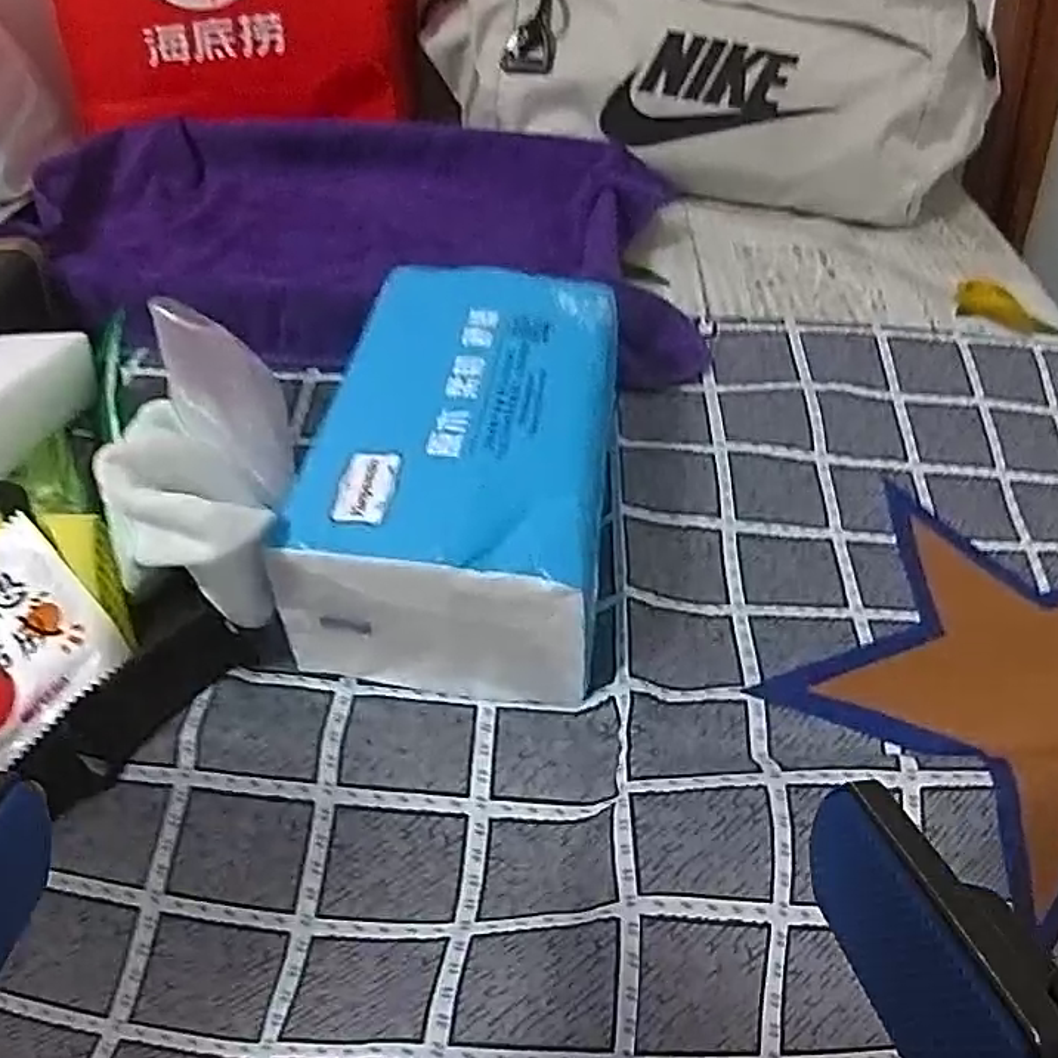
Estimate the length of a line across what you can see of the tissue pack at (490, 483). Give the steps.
Actual size ≈ 8.7 cm
Endpoints: (304, 465), (604, 495)
Size in the image = √((604 - 304)² + (495 - 465)²) = 301 px
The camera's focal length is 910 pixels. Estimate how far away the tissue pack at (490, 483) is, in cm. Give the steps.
Depth = focal length · actual size / size in the image = 910 · 8.7 / 301 = 26.3 cm
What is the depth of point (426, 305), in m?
0.322
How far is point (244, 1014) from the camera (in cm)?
20.0
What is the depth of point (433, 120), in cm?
59.7
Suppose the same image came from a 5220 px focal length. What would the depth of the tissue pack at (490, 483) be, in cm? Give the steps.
Depth = focal length · actual size / size in the image = 5220 · 8.7 / 301 = 150.9 cm
